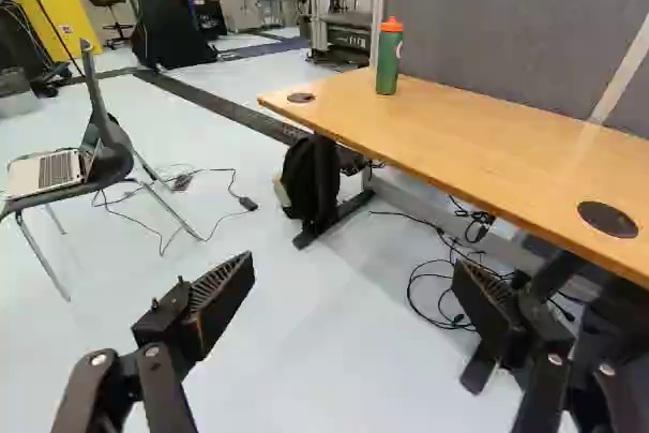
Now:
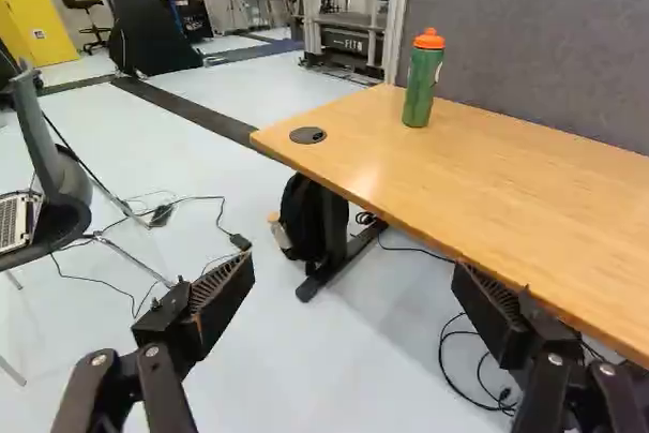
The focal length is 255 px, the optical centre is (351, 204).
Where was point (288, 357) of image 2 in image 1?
[284, 287]
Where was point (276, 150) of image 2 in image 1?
[276, 106]
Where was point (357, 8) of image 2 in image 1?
[364, 7]
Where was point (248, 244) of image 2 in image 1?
[255, 206]
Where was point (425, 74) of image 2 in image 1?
[389, 52]
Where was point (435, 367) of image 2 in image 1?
[404, 299]
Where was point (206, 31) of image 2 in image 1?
[220, 29]
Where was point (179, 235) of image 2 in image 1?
[197, 196]
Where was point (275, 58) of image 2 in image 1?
[284, 54]
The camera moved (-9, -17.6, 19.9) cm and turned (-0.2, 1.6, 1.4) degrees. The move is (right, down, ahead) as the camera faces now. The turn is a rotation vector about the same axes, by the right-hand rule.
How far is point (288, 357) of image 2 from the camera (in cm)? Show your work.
Match in image 1: (284, 287)
Lens distortion: small
Without the rotation = (284, 287) rotated by (0.2, -1.6, -1.4) degrees = (278, 288)
Parallax in y = 288 - 357 = -69 px
Pixels from centre = 288 - 204 = 84 px
Depth = (focal length * move down - pixels from centre * move ahead) / parallax = (255 * (-17.6) - 84 * 19.9) / (-69) = (-4488 - 1671.6) / (-69) = -6159.6 / (-69) = 89.3 cm
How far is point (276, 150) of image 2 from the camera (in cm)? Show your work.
Match in image 1: (276, 106)
Lens distortion: small
Without the rotation = (276, 106) rotated by (0.2, -1.6, -1.4) degrees = (266, 106)
Parallax in y = 106 - 150 = -44 px
Pixels from centre = 106 - 204 = -98 px
Depth = (focal length * move down - pixels from centre * move ahead) / parallax = (255 * (-17.6) - (-98) * 19.9) / (-44) = (-4488 - (-1950.2)) / (-44) = -2537.8 / (-44) = 57.7 cm
